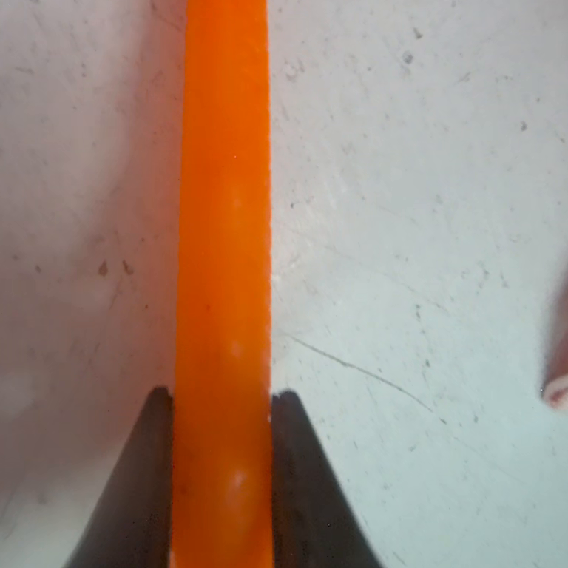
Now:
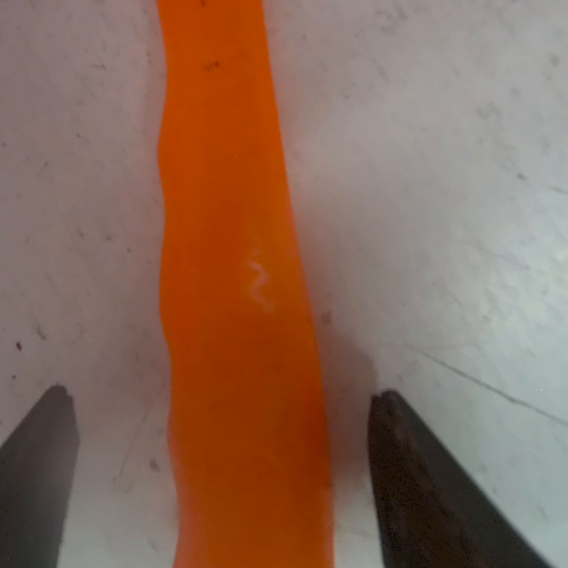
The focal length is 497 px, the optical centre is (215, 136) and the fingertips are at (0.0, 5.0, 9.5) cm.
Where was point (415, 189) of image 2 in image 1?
[298, 206]
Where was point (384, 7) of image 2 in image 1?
[290, 58]
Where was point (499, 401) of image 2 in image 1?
[337, 366]
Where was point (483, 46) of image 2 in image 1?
[349, 100]
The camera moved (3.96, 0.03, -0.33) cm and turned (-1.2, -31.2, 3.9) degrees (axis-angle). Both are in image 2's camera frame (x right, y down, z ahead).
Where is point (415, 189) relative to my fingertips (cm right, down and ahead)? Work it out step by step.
Same point in image 1: (298, 206)
Lens distortion: small
Corrected for the turn = (298, 206) rotated by (1.2, 31.2, -3.9) degrees = (648, 196)
Disparity in x = 648 − 415 = 233 px
Pixels from centre = 648 − 215 = 433 px
Depth = (focal length × move right − pixels from centre × move ahead) / disparity = (497 × 3.96 − 433 × (-0.33)) / 233 = (1968.12 − (-142.89)) / 233 = 2111.01 / 233 = 9.1 cm
Right of the camera = (x − centre x) × depth / focal length = (415 − 215) × 9.1 / 497 = 3.7 cm
Down from the camera = (y − centre y) × depth / focal length = (189 − 136) × 9.1 / 497 = 1.0 cm
From the fingertips = (right, down, depth) − fingertips = (3.7, 1.0, 9.1) − (0.0, 5.0, 9.5) = (3.7, -4.0, -0.4) cm
Is that point where the fingertips would close? no
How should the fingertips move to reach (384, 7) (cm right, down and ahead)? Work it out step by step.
Same point in image 1: (290, 58)
Lens distortion: small
Corrected for the turn = (290, 58) rotated by (1.2, 31.2, -3.9) degrees = (621, 6)
Disparity in x = 621 − 384 = 237 px
Pixels from centre = 621 − 215 = 406 px
Depth = (focal length × move right − pixels from centre × move ahead) / disparity = (497 × 3.96 − 406 × (-0.33)) / 237 = (1968.12 − (-133.98)) / 237 = 2102.1 / 237 = 8.9 cm
Right of the camera = (x − centre x) × depth / focal length = (384 − 215) × 8.9 / 497 = 3.0 cm
Down from the camera = (y − centre y) × depth / focal length = (7 − 136) × 8.9 / 497 = -2.3 cm
From the fingertips = (right, down, depth) − fingertips = (3.0, -2.3, 8.9) − (0.0, 5.0, 9.5) = (3.0, -7.3, -0.6) cm
Is that point where the fingertips would close? no
